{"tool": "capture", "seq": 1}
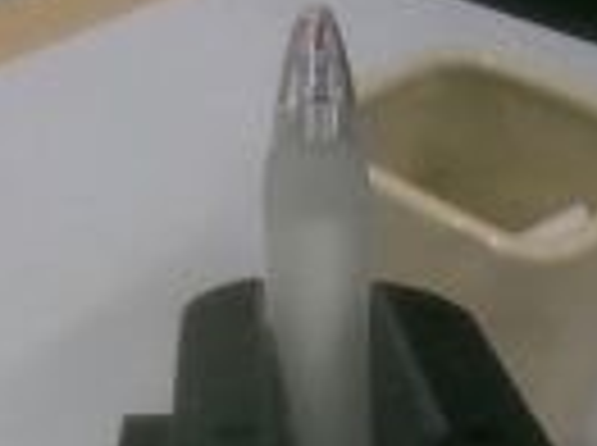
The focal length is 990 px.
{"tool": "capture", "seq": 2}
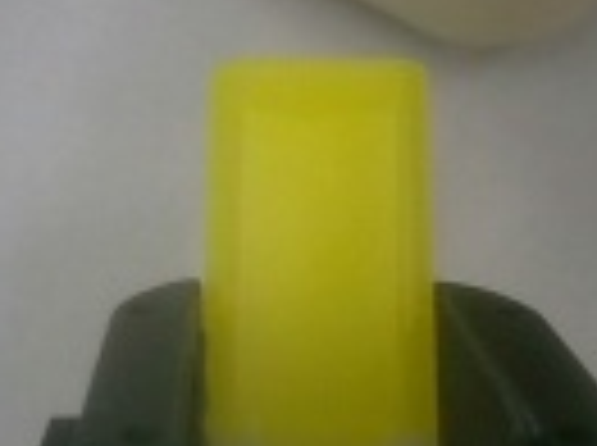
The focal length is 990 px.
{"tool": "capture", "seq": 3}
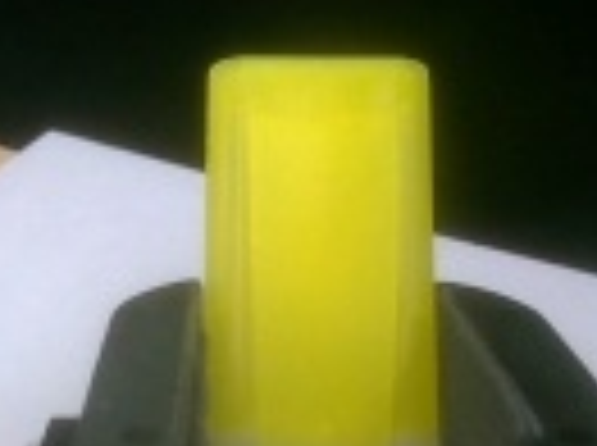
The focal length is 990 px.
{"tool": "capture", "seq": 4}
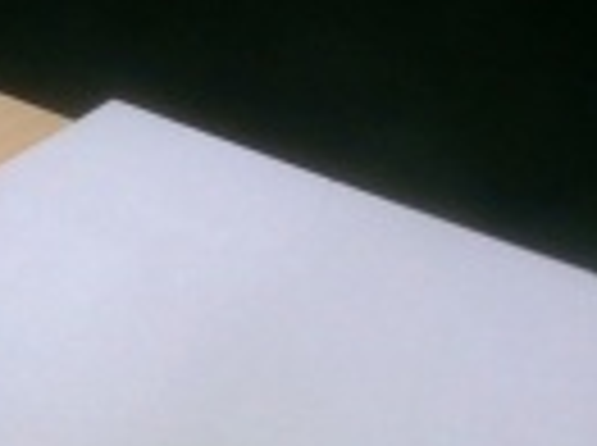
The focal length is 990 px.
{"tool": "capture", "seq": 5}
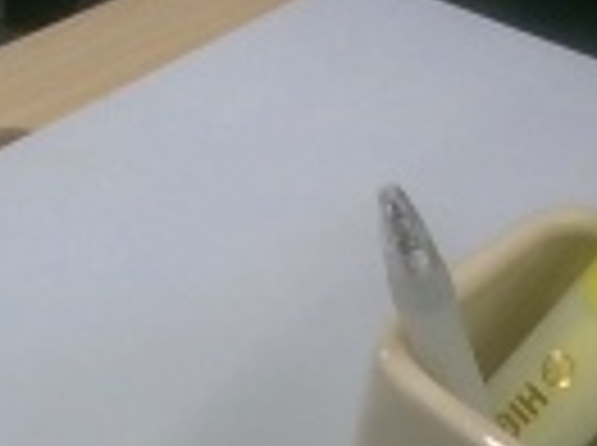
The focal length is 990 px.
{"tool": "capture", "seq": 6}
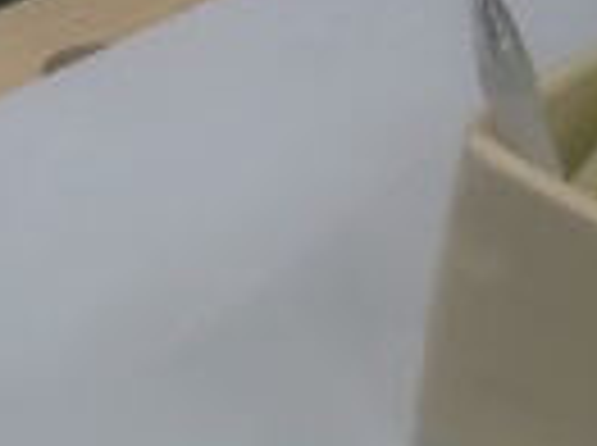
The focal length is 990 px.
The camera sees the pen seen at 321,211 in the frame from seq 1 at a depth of 0.091 m.
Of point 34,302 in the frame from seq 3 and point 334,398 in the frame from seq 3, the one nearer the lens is point 334,398 in the frame from seq 3.
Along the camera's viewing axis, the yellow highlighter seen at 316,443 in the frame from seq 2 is 0.084 m out.
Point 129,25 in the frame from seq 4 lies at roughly 1.089 m from the camera.
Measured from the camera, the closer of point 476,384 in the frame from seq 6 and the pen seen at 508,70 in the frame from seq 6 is the pen seen at 508,70 in the frame from seq 6.
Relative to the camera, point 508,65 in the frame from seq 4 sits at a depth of 0.785 m.
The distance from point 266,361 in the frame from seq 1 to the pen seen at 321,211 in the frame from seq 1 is 0.015 m.
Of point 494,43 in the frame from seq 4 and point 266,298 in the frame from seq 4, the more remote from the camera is point 494,43 in the frame from seq 4.
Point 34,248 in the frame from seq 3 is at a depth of 0.461 m.
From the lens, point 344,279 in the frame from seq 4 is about 0.396 m away.
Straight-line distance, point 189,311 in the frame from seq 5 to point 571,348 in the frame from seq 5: 0.168 m.
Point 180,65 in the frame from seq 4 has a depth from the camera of 1.047 m.
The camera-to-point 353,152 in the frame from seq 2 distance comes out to 0.089 m.
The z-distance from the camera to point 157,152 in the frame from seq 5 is 0.429 m.
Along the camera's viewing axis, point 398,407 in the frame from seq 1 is 0.086 m out.
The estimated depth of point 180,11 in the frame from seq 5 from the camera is 0.579 m.
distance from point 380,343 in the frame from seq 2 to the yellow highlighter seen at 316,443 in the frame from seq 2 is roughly 0.010 m
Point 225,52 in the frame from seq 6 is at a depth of 0.466 m.
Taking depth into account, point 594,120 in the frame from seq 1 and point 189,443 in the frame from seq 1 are 0.218 m apart.
